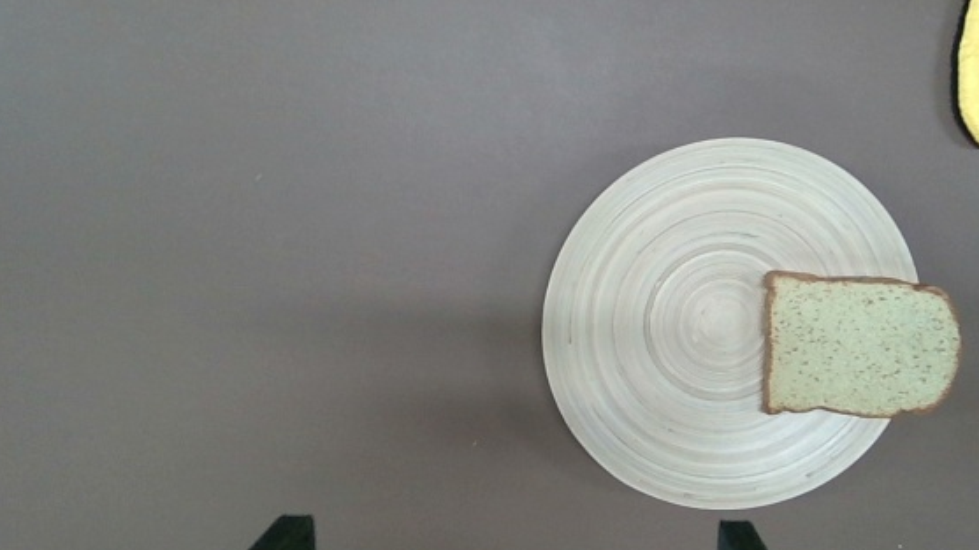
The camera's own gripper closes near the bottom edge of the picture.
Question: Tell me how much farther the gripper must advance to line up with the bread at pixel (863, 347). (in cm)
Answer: 35.9

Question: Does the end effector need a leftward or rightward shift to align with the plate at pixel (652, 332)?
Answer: right

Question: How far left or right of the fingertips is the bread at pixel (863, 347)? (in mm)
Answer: right 242

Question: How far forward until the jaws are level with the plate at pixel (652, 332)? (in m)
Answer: 0.394

